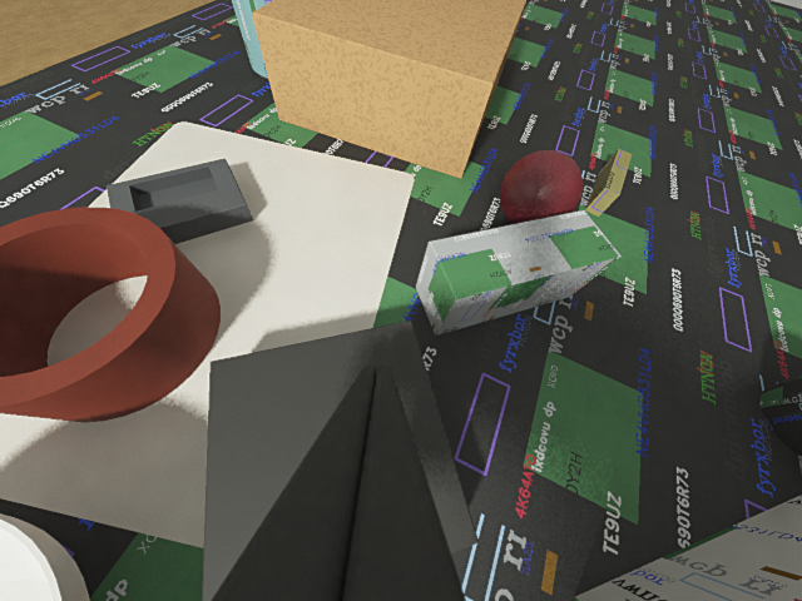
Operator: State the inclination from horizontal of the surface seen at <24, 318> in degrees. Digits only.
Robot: 90
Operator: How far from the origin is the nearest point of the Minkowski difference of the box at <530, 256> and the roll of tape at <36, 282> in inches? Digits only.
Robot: 4.9
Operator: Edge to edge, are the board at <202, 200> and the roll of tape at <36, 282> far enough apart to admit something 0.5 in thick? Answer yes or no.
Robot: no
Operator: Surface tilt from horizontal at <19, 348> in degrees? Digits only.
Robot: 90
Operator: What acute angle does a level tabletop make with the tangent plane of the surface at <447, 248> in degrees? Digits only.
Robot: 0
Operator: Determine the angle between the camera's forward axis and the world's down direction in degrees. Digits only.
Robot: 29
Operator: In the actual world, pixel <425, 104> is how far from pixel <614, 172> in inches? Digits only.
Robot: 6.8
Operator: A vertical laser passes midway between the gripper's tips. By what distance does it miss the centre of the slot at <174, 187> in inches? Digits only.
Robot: 7.8
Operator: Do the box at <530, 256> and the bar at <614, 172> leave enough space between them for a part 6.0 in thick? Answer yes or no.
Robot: no
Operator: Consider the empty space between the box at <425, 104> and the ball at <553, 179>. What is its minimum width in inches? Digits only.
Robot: 1.4
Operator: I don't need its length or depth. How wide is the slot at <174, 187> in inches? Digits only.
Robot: 1.1
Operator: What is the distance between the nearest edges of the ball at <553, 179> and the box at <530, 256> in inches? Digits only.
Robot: 0.5
